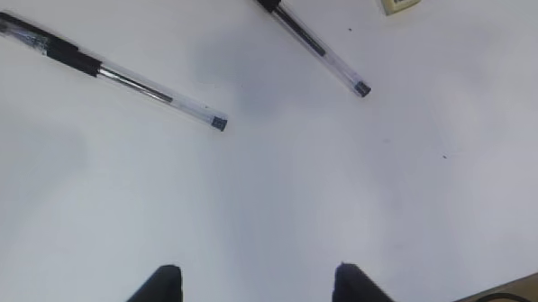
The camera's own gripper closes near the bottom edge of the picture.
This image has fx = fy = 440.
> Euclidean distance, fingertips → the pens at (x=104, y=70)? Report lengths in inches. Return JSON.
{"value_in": 7.9}
